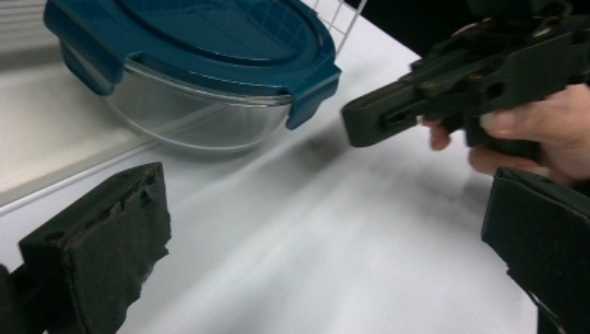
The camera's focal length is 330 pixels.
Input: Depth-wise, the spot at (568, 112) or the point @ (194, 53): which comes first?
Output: the point @ (194, 53)
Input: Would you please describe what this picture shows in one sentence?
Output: A clear container with a blue lid sits on a white surface near a white rack, with dark gripper jaws at the edges and a hand holding a black device on the right.
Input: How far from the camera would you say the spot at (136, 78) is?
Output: 14.9 cm
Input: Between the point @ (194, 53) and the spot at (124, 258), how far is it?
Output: 11.7 cm
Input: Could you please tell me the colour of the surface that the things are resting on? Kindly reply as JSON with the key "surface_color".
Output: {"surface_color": "white"}
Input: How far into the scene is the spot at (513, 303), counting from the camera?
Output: 23.2 cm
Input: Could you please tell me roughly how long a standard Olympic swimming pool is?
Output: About 50 metres.
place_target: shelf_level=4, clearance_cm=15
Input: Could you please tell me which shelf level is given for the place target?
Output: The shelf level given for the place target is 4.
